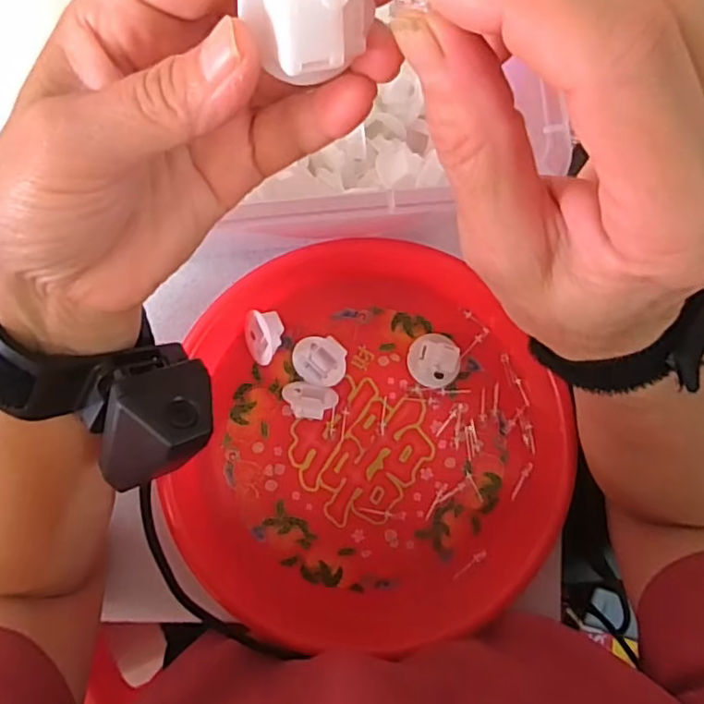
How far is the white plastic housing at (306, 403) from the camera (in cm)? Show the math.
Edge pixels: (281, 391), (337, 404)
Real size: about 3.4 cm
Apparent size = sqrt((337 - 281)^2 + (404 - 391)^2) = 57 px
Focal length: about 600 px
Distance from the camera = focal length * real size / apparent size = 600 * 3.4 / 57 = 35.8 cm
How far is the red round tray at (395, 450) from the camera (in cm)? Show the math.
Edge pixels: (158, 480), (574, 477)
Real size: about 25.1 cm
Apparent size = sqrt((574 - 158)^2 + (480 - 477)^2) = 416 px
Distance from the camera = focal length * real size / apparent size = 600 * 25.1 / 416 = 36.2 cm
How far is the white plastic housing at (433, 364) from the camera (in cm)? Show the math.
Edge pixels: (433, 333), (433, 389)
Real size: about 3.4 cm
Apparent size = 389 - 333 = 56 px
Distance from the camera = focal length * real size / apparent size = 600 * 3.4 / 56 = 36.4 cm
